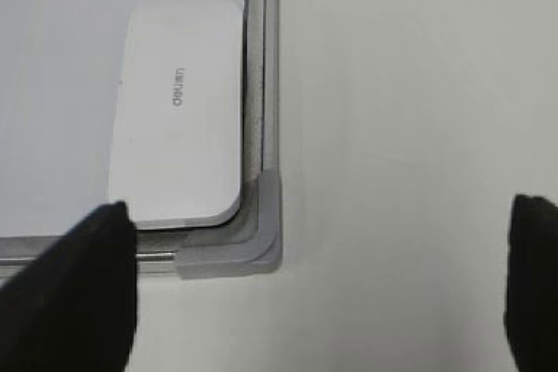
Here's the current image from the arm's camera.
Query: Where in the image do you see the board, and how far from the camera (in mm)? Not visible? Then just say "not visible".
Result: <32, 69>, 397 mm
